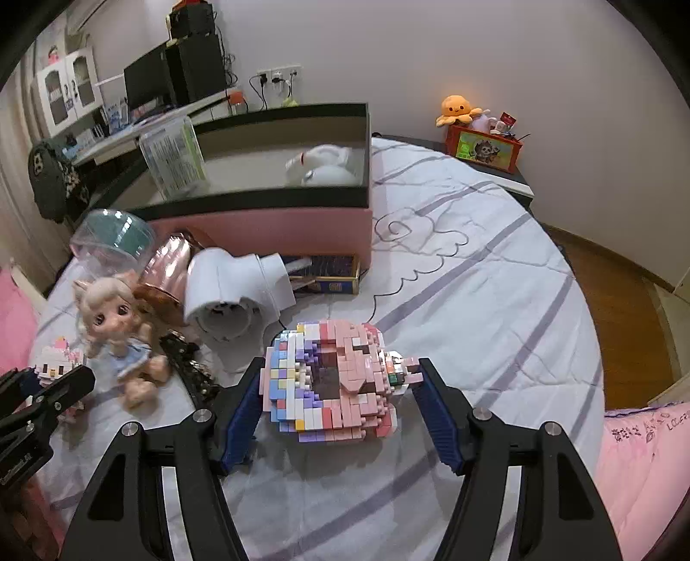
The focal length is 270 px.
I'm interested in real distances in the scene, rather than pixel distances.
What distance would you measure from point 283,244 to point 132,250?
0.346 feet

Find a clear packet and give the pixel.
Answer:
(173,156)

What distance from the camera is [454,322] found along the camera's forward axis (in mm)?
140

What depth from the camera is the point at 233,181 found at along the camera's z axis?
0.256 metres

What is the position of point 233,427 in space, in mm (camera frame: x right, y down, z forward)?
(-33, 41, 71)

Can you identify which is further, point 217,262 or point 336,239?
point 336,239

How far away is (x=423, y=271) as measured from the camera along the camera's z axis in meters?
0.165

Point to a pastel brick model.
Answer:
[332, 384]

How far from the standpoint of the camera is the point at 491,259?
0.169 meters

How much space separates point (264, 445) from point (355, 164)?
0.184m

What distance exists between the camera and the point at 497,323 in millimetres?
138

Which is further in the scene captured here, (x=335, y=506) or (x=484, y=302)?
(x=484, y=302)

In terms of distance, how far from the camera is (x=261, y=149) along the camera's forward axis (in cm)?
30.7

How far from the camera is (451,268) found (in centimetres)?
16.6

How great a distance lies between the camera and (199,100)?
0.870 metres

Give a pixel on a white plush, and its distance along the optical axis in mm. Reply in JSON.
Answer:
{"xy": [324, 166], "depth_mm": 163}

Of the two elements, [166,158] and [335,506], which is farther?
[166,158]

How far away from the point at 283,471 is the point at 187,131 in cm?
29.0

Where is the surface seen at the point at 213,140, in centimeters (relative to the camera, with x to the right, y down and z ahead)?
(-18.3, -22.4, 30.5)

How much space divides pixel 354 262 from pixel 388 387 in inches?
3.23
